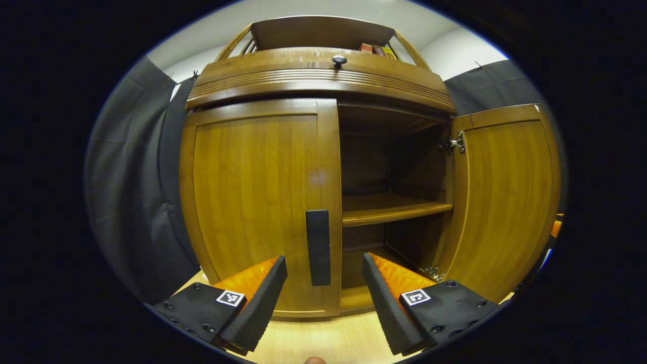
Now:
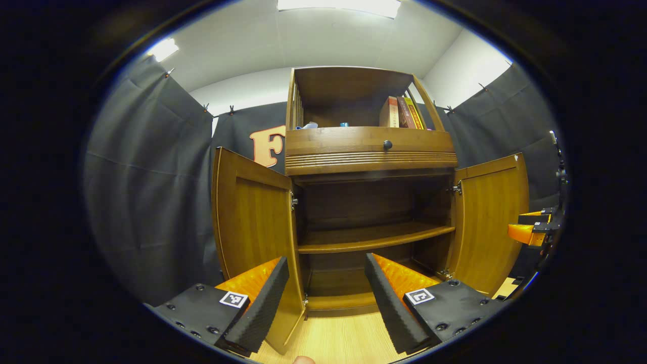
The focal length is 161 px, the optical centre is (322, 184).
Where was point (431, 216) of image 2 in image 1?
[414, 187]
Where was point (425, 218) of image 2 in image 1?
[405, 190]
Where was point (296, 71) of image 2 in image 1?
[256, 21]
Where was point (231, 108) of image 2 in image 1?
[195, 73]
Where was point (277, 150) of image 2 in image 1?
hidden
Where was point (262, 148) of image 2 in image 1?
hidden
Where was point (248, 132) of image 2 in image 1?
hidden
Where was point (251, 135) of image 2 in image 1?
hidden
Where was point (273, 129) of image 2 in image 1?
hidden
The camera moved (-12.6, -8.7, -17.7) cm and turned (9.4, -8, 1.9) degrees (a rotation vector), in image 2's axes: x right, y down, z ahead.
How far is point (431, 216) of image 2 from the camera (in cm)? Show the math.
In image 1: (414, 187)
Lens distortion: too large to triangulate
Depth: about 56.3 cm
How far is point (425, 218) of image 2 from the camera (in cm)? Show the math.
In image 1: (405, 190)
Lens distortion: too large to triangulate
Depth: about 61.3 cm
